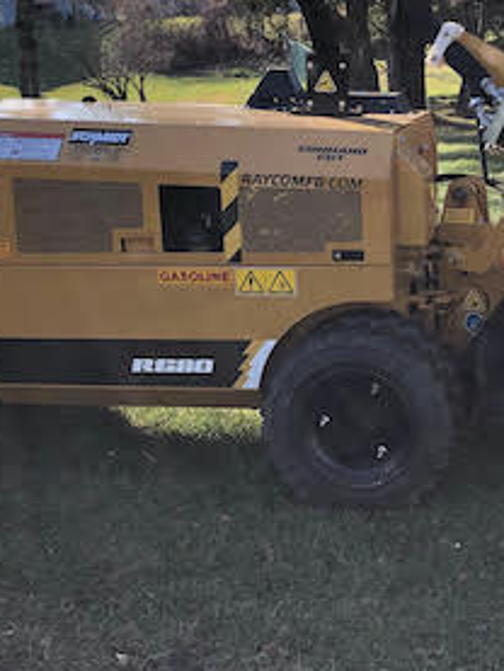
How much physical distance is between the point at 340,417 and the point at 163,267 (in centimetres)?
106

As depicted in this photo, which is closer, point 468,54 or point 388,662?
point 388,662

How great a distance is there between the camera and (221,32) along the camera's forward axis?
137ft

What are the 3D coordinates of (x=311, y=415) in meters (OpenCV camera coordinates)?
(0.27, 0.36, 5.23)

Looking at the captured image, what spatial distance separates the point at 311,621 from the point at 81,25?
49.3 metres

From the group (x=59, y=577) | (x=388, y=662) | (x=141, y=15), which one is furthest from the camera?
(x=141, y=15)

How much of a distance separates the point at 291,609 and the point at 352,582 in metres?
0.30

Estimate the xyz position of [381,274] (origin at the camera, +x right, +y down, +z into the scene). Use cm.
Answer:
(59, -27, 515)

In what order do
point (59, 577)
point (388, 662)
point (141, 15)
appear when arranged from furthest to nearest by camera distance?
point (141, 15)
point (59, 577)
point (388, 662)

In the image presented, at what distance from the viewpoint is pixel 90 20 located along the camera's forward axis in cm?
5146

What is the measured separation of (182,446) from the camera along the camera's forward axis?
6377 millimetres

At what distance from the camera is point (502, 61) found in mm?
5373

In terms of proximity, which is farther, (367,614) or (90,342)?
(90,342)

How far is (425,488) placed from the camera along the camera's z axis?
5207mm

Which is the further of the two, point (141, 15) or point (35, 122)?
point (141, 15)

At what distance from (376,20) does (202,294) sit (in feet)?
85.4

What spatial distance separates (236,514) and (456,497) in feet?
3.41

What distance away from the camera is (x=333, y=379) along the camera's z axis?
515cm

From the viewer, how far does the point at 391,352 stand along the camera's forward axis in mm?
5062

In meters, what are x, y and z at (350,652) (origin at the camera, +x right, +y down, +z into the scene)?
(0.36, 1.16, 4.21)

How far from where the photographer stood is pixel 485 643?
13.7 ft

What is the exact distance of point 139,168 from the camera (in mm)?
5177

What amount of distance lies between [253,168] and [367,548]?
1738 mm
